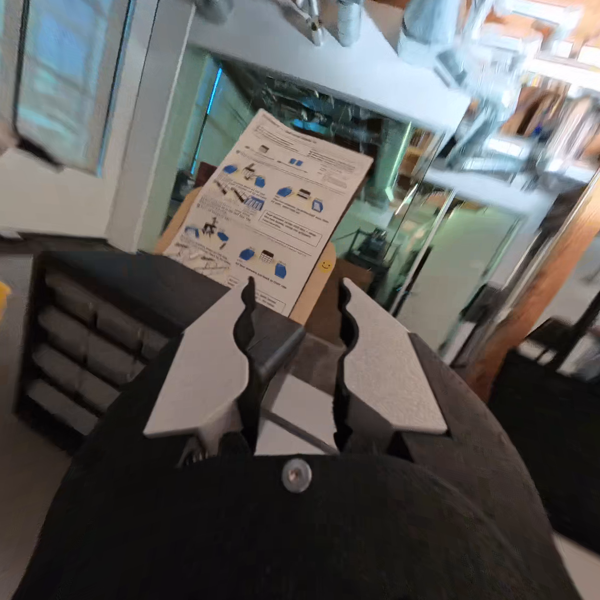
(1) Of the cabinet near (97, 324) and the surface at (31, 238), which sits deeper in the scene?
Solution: The surface at (31, 238).
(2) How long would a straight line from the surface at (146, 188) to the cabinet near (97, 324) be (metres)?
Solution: 3.40 m.
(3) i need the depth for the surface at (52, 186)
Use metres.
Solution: 2.45 m.
